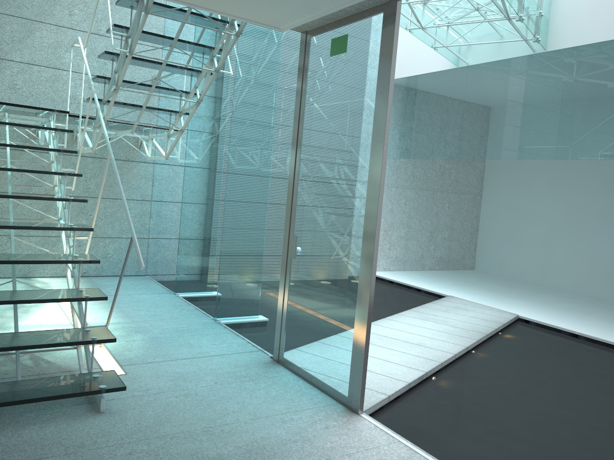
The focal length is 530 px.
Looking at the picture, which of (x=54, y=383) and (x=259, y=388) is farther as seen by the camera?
(x=259, y=388)

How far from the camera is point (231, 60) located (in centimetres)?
413

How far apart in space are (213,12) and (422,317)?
10.8 feet

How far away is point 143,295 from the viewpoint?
188 inches

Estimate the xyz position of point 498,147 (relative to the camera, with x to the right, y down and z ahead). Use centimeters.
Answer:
(205, -69, 568)

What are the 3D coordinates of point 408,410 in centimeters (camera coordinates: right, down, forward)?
(55, 108, 288)

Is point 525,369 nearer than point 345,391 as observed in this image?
No

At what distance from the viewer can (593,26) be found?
4878mm

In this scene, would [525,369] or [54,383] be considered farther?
[525,369]

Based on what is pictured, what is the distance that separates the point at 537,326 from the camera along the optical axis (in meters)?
5.19

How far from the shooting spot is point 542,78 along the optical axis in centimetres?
529

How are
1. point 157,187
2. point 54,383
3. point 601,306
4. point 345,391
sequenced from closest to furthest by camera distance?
point 54,383, point 345,391, point 157,187, point 601,306

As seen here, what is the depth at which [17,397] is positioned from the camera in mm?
2241

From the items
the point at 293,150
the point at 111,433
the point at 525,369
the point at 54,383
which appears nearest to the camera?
the point at 111,433

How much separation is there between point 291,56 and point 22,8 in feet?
10.1

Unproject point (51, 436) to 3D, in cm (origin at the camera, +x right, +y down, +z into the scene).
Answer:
(-104, 92, 216)

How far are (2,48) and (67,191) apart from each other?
4.64ft

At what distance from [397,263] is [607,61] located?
12.8 feet

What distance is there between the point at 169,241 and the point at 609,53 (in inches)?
173

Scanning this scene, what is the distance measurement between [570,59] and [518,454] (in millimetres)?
3941

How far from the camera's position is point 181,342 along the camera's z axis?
11.6ft

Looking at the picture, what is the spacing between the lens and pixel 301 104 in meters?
3.23

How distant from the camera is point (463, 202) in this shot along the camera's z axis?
839 cm
